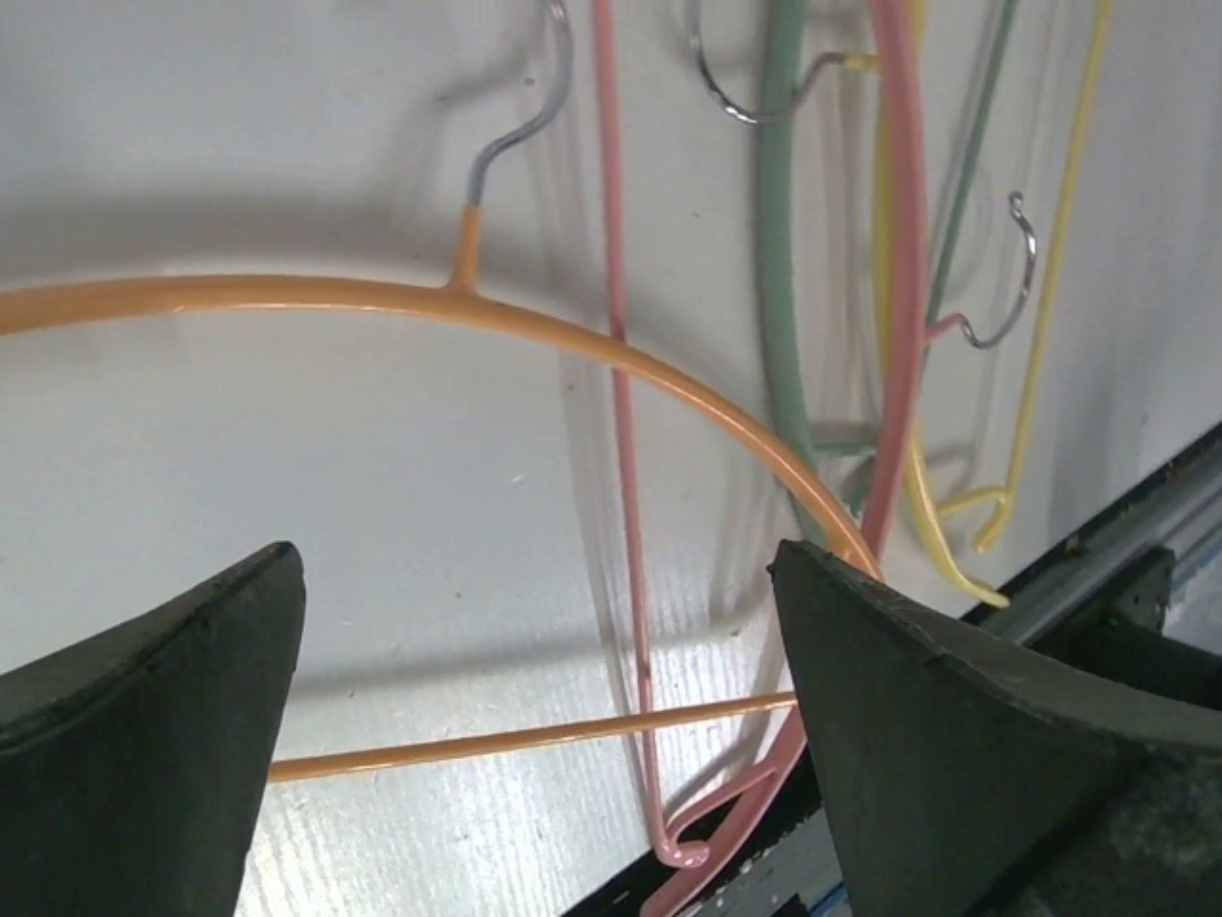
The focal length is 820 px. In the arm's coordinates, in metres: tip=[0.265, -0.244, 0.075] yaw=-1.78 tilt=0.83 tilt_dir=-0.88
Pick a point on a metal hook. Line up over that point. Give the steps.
Metal hook: pixel (541, 119)
Where the gripper would land: (387, 475)
Error right in the picture: about 0.044 m
Error up in the picture: about 0.084 m
Picture right, in the arm's axes = (cos(yaw), sin(yaw)) = (cos(-1.78), sin(-1.78)) = (-0.208, -0.978)
Picture up, in the arm's axes = (-sin(yaw), cos(yaw)) = (0.978, -0.208)
Move = error right * picture right + error up * picture up = 0.044 * (-0.208, -0.978) + 0.084 * (0.978, -0.208) = (0.073, -0.061) m
Goal = tip + move = (0.265, -0.244) + (0.073, -0.061) = (0.338, -0.305) m
Length of the move = sqrt(0.073^2 + (-0.061)^2) = 0.095 m
Lined up to begin with (within 0.02 m)? 0.095 >= 0.02, so no
